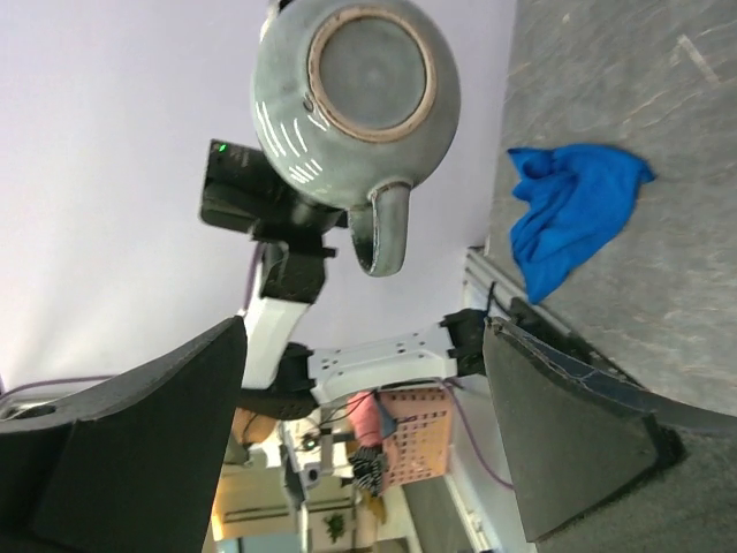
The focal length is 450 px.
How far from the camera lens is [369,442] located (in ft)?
3.438

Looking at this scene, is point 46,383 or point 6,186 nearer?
point 6,186

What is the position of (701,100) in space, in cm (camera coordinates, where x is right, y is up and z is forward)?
(29.1, 15.4, 38.8)

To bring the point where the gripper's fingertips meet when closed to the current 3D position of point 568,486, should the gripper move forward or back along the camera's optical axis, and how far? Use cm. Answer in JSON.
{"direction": "back", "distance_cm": 6.3}

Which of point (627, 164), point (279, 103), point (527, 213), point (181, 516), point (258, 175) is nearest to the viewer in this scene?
point (181, 516)

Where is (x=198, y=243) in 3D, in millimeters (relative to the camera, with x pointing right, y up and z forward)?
(-310, 63, 820)

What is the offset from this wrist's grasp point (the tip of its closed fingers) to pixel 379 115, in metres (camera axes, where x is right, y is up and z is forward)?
(0.006, 0.081, 0.028)

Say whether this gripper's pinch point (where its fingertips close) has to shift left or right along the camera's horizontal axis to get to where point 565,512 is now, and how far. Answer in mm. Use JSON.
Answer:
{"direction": "right", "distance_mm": 41}

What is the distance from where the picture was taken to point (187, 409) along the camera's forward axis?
9.9cm

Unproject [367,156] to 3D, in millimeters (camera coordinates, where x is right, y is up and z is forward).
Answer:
(0, 49, 181)

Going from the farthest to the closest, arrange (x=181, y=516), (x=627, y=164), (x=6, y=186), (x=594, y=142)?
(x=6, y=186) → (x=594, y=142) → (x=627, y=164) → (x=181, y=516)

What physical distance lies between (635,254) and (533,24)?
38.6cm

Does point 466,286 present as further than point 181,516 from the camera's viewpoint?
Yes

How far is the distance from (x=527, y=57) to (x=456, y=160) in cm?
21.9

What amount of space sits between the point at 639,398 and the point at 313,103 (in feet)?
0.476

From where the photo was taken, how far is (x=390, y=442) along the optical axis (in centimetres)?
102.0

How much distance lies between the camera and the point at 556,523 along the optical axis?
92mm

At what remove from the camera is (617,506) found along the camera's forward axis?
0.231 ft

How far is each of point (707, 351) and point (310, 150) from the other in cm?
40.2

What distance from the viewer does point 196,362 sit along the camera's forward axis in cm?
10.4

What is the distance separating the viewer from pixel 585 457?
8.0 centimetres

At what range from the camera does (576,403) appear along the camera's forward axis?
0.083 metres

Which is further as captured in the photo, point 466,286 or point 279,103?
point 466,286

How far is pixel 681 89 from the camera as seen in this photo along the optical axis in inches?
16.08

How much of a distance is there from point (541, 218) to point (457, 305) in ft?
1.264

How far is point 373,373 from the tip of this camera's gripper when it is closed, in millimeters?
452

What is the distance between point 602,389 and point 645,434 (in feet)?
0.080
